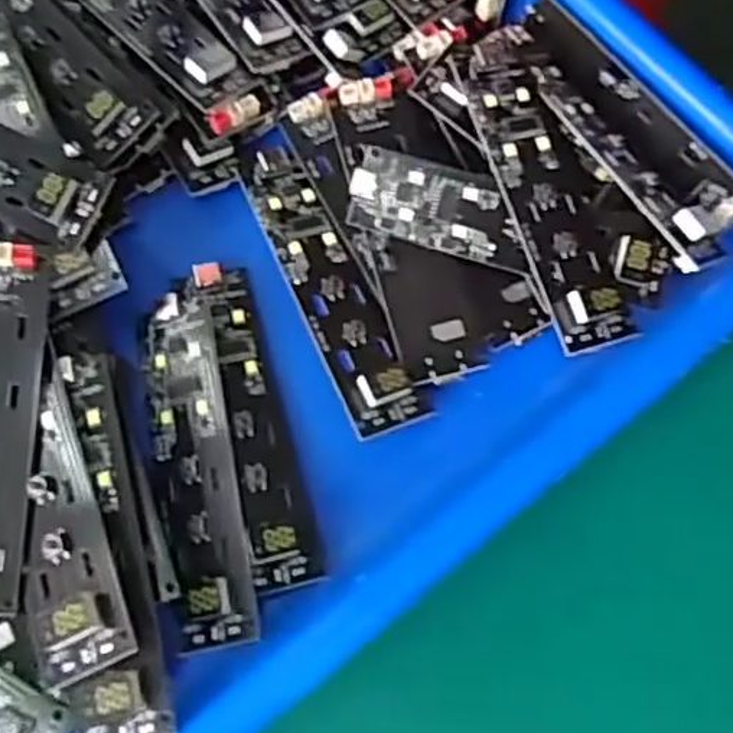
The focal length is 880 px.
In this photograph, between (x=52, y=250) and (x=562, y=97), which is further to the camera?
(x=562, y=97)

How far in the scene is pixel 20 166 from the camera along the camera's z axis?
0.753 ft

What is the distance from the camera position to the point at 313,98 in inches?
10.24

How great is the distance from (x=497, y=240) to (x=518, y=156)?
24mm

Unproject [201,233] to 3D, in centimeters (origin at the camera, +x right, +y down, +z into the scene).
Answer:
(-4.9, -4.0, 25.9)

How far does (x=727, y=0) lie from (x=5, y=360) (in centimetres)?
52.8

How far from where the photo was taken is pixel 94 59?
0.813ft

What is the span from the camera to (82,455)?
0.22 metres

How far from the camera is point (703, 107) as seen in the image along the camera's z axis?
25.3 cm

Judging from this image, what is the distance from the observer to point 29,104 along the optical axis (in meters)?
0.24

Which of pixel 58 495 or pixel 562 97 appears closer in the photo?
pixel 58 495

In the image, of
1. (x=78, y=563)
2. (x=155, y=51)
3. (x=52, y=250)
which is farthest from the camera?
(x=155, y=51)

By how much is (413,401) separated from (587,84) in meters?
0.11

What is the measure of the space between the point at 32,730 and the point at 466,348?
0.14 m

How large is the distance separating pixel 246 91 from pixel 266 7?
0.100ft

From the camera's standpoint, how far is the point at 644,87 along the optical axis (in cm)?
25.8

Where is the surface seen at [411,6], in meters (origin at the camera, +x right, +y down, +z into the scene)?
(0.014, -0.113, 0.269)

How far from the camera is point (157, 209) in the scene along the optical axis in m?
0.26

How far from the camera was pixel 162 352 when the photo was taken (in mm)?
241

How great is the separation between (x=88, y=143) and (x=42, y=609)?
127 mm

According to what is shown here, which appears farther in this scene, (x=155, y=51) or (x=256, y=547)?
(x=155, y=51)

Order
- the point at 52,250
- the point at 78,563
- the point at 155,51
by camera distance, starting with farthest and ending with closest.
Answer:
the point at 155,51 → the point at 52,250 → the point at 78,563

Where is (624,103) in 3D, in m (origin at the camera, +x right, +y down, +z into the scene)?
(0.077, -0.079, 0.262)
